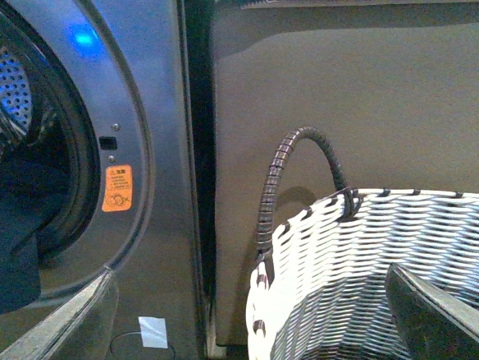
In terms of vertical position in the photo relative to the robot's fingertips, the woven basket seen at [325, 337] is further down.
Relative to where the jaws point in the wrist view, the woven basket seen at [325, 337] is 29.2 centimetres down.
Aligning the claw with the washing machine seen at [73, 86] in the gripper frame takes 15.4 centimetres to the left and 0.5 centimetres up.
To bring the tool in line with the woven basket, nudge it right.
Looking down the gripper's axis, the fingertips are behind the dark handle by 17.4 centimetres.
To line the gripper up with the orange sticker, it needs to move 12.1 centimetres to the left.
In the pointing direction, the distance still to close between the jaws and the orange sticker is 26.0 centimetres.
